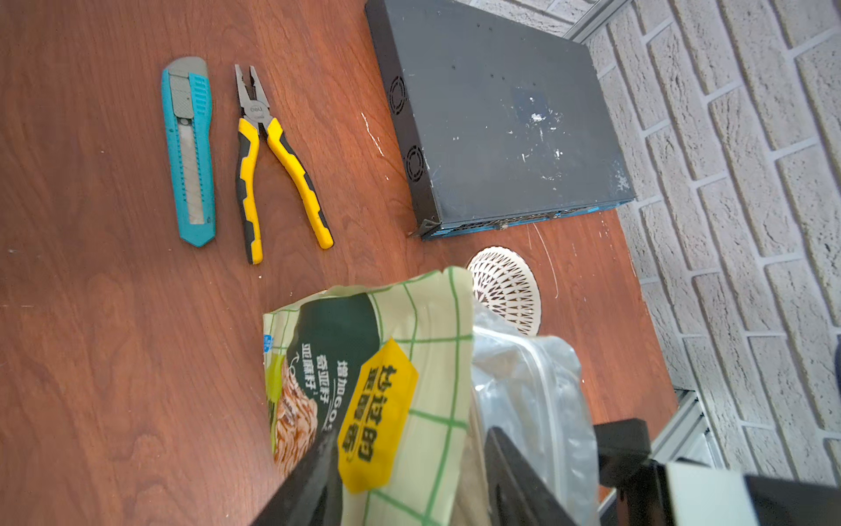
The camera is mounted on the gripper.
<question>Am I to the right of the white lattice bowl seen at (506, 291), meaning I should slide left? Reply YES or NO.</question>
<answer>NO</answer>
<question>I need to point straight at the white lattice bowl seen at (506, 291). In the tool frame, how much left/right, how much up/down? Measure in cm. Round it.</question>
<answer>right: 12 cm, down: 10 cm</answer>
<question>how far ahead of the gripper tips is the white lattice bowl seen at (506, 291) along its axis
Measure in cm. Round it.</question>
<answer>26 cm</answer>
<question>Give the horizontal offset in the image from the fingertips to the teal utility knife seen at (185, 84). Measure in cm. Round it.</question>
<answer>left: 20 cm</answer>
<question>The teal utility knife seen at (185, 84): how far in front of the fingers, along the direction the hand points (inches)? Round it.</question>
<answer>9 in</answer>
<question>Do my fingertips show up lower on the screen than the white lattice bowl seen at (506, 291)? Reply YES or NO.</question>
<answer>YES</answer>
